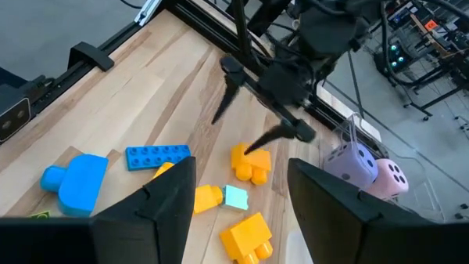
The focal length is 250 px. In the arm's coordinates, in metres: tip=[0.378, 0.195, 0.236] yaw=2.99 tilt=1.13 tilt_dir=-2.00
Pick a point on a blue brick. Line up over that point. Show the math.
Blue brick: at (148, 157)
Where the gripper would land: below the picture
Gap right in the picture ≈ 0.010 m
Gap up in the picture ≈ 0.135 m
Picture right, in the arm's axes = (cos(yaw), sin(yaw)) = (cos(2.99), sin(2.99)) = (-0.989, 0.151)
Picture up, in the arm's axes = (-sin(yaw), cos(yaw)) = (-0.151, -0.989)
Move = gap right * picture right + gap up * picture up = 0.010 * (-0.989, 0.151) + 0.135 * (-0.151, -0.989) = (-0.030, -0.132) m
Goal = tip + move = (0.378, 0.195) + (-0.030, -0.132) = (0.348, 0.063) m
Distance to move = sqrt((-0.030)^2 + (-0.132)^2) = 0.135 m
Lined up to begin with (within 0.02 m)? 0.135 >= 0.02, so no
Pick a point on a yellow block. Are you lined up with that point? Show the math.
Yellow block: at (207, 193)
Where the gripper would land: below the picture
Gap right in the picture ≈ 0.095 m
Gap up in the picture ≈ 0.094 m
Picture right, in the arm's axes = (cos(yaw), sin(yaw)) = (cos(2.99), sin(2.99)) = (-0.989, 0.151)
Picture up, in the arm's axes = (-sin(yaw), cos(yaw)) = (-0.151, -0.989)
Move = gap right * picture right + gap up * picture up = 0.095 * (-0.989, 0.151) + 0.094 * (-0.151, -0.989) = (-0.108, -0.079) m
Goal = tip + move = (0.378, 0.195) + (-0.108, -0.079) = (0.270, 0.116) m
Distance to move = sqrt((-0.108)^2 + (-0.079)^2) = 0.134 m
Lined up (within 0.02 m)? 0.134 >= 0.02, so no
